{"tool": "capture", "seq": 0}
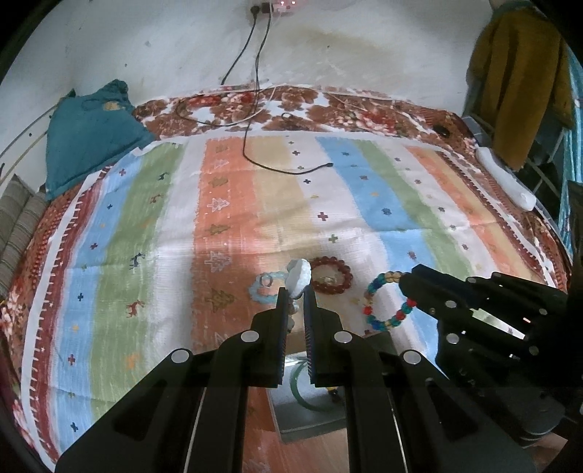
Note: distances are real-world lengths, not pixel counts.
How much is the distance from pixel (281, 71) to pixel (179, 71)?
0.434 m
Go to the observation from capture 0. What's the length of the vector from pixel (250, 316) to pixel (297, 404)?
0.128 m
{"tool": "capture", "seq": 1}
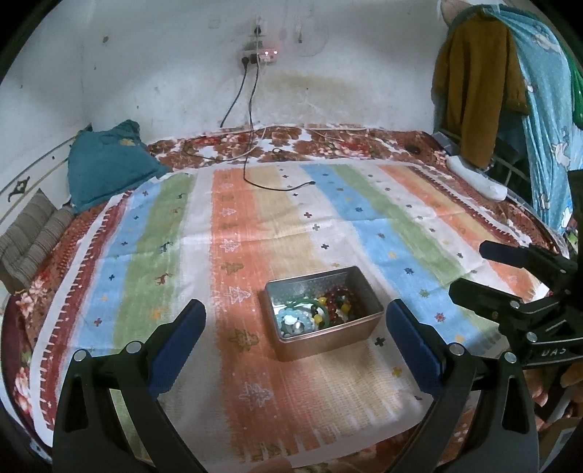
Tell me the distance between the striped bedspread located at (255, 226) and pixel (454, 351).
0.468 m
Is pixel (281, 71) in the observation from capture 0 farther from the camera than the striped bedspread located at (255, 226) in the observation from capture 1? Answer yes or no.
yes
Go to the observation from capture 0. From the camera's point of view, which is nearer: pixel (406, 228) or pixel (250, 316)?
pixel (250, 316)
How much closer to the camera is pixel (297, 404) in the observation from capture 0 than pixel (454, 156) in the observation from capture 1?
0.740 m
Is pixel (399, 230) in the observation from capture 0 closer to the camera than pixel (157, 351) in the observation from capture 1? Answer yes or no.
no
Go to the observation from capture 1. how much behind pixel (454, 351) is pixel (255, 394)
0.161 m
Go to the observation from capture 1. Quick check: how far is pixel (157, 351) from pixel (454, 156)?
1.383 m
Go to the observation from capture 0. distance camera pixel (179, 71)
0.629 m
